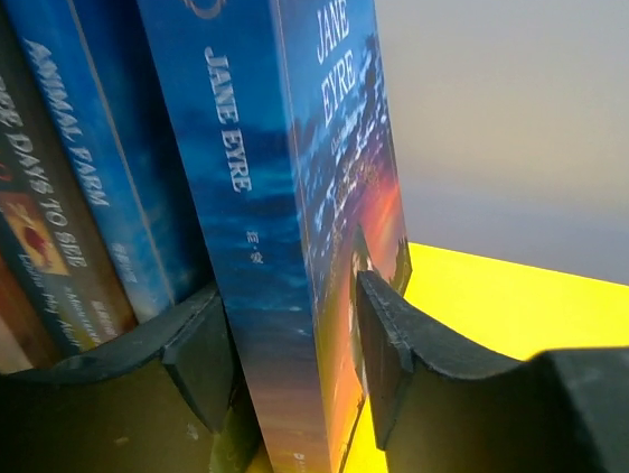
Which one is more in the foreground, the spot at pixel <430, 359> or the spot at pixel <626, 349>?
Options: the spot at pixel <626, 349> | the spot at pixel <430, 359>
the spot at pixel <626, 349>
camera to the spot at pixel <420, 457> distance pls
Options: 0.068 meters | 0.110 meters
0.068 meters
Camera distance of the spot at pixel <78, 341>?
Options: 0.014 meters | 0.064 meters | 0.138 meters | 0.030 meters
0.138 meters
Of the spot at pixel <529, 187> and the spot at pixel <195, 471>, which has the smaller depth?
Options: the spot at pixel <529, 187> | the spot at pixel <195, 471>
the spot at pixel <195, 471>
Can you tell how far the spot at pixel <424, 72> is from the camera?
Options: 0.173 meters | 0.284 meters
0.284 meters
